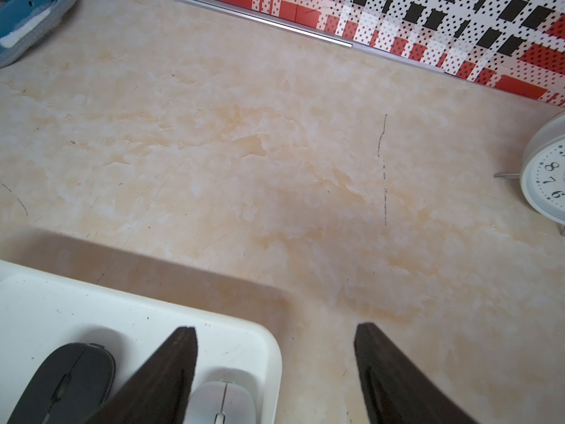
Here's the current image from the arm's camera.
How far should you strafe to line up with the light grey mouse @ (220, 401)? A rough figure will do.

0.04 m to the left

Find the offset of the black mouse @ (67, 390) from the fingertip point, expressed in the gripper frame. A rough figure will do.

0.15 m to the left, 0.09 m down, 0.03 m forward

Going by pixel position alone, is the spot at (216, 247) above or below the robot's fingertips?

above

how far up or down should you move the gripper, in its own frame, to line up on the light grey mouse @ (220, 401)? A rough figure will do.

0.11 m down

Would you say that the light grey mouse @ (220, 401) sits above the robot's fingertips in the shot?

no

